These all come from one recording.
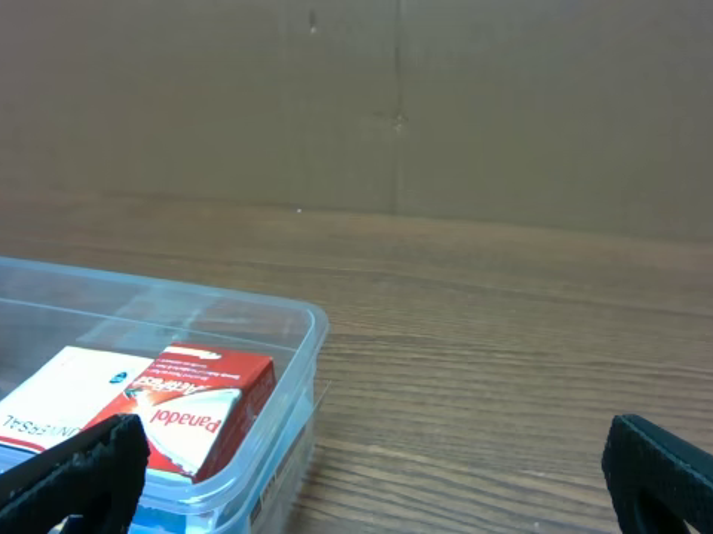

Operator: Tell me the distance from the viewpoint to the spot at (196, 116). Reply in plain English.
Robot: I'd say 637mm.
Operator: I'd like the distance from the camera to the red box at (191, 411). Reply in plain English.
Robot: 246mm or so.
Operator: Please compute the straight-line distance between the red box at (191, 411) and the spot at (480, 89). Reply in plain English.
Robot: Best guess: 463mm.
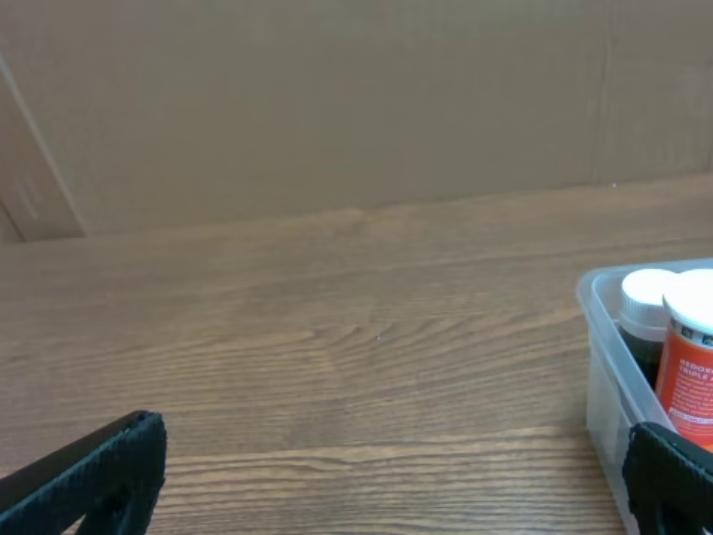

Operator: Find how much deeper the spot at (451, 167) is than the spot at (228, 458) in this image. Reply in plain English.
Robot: Something like 277mm.
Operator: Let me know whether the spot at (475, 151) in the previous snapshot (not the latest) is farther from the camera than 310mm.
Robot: Yes
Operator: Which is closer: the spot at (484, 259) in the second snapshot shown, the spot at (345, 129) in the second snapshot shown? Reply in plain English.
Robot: Going with the spot at (484, 259) in the second snapshot shown.
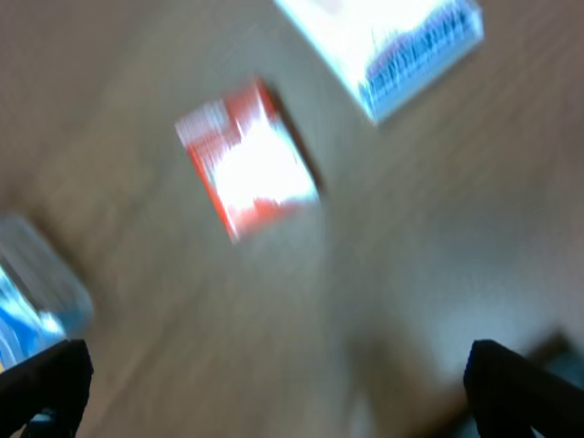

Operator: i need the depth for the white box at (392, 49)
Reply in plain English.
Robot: It's roughly 236mm from the lens.
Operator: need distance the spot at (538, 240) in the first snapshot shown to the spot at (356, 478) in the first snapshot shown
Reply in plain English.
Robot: Roughly 383mm in a straight line.
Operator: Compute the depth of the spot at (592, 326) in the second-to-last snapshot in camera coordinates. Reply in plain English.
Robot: Close to 220mm.
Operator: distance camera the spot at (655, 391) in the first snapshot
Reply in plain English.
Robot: It's about 349mm away.
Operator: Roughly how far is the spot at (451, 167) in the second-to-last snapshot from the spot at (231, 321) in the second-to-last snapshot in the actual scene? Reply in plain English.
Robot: About 320mm apart.
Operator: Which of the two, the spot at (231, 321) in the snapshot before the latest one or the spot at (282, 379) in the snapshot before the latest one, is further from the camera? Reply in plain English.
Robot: The spot at (231, 321) in the snapshot before the latest one.
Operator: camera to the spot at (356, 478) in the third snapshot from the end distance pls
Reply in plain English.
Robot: Roughly 292mm from the viewpoint.
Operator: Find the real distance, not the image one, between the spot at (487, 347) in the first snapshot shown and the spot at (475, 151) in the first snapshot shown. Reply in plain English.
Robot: Close to 278mm.
